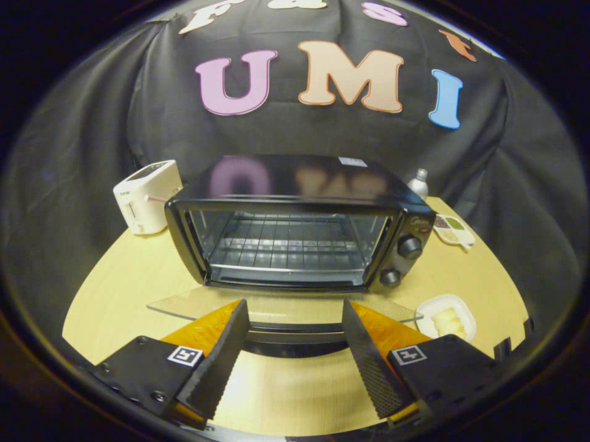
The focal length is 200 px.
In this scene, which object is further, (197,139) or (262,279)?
(197,139)

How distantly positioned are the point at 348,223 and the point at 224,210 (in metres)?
0.27

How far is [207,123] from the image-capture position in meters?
0.61

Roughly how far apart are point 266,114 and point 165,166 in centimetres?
37.8

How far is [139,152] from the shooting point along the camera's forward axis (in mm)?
661

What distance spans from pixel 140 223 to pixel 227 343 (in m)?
0.51

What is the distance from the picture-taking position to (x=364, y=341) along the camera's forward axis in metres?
0.08

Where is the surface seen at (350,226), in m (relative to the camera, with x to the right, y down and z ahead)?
(0.110, 0.011, 0.390)

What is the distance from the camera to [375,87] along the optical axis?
48.5 cm

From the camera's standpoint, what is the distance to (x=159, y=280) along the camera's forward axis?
33.1 cm

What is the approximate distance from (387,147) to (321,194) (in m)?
0.57

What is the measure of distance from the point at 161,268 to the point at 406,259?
1.542 feet

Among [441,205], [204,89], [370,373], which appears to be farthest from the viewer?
[441,205]

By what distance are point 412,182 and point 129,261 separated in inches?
29.93

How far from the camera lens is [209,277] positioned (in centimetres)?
28.9

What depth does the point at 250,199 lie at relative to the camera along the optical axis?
213 millimetres

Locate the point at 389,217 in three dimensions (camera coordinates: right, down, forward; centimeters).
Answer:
(11.2, -0.6, 22.0)

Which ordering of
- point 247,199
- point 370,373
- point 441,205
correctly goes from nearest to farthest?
1. point 370,373
2. point 247,199
3. point 441,205

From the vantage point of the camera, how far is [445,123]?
52.1 cm

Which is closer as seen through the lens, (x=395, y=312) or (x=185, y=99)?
(x=395, y=312)

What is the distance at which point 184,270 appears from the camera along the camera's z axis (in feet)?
1.18

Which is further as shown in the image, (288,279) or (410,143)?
(410,143)

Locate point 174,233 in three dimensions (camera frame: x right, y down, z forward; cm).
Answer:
(-15.8, 1.7, 23.1)
